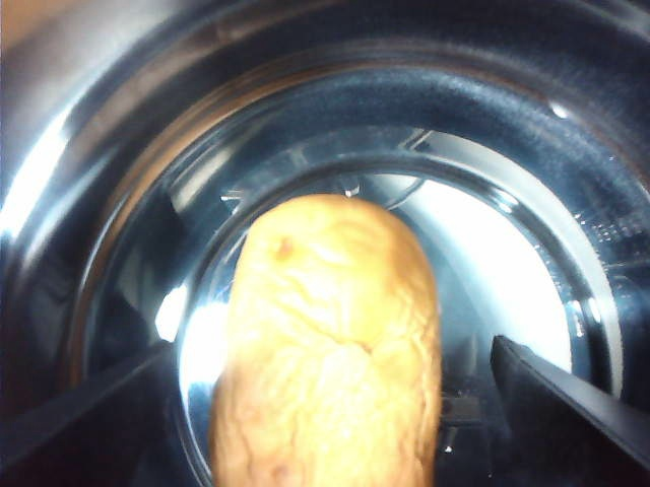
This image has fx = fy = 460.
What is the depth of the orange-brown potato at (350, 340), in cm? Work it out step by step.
Actual size: about 4.5 cm
Opposite edges: (224, 340), (440, 340)
Apparent size = 440 - 224 = 216 px
Depth = focal length * actual size / apparent size = 460 * 4.5 / 216 = 9.6 cm
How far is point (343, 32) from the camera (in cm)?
11.4
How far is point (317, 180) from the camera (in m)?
0.151
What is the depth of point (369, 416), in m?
0.084
